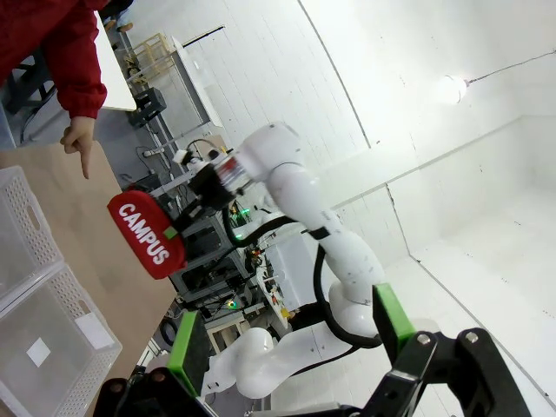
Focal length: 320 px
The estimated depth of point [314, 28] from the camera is 362 cm.
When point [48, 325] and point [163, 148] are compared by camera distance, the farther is point [163, 148].
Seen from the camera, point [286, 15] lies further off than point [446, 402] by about 171 cm.
